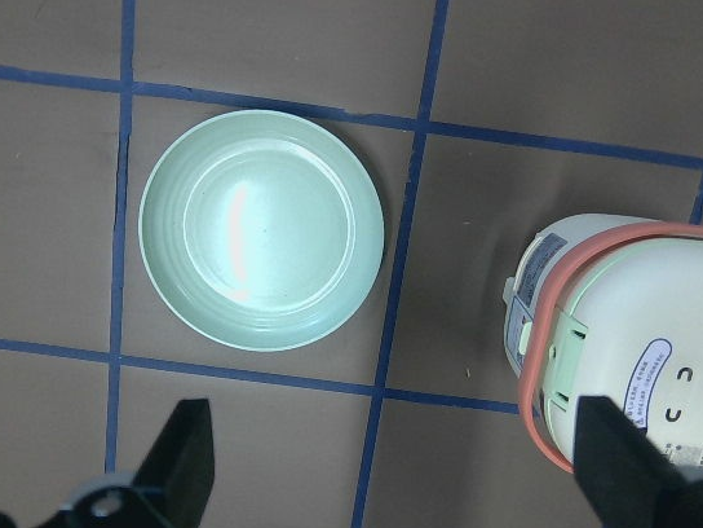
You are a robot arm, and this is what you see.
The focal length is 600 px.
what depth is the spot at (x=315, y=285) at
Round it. 52 centimetres
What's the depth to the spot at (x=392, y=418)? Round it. 54 centimetres
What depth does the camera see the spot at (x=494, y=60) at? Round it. 49 centimetres
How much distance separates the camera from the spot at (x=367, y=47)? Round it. 49 centimetres
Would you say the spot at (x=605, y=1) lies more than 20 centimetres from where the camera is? yes
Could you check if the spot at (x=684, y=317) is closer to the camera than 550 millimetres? yes
